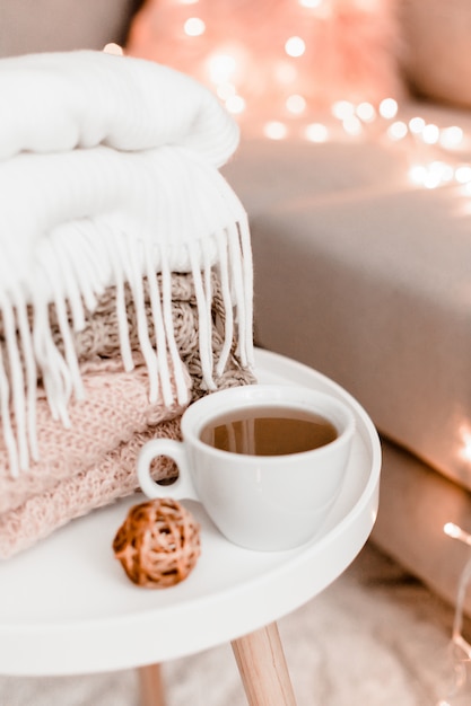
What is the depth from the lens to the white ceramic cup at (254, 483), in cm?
40.7
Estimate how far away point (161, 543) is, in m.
0.382
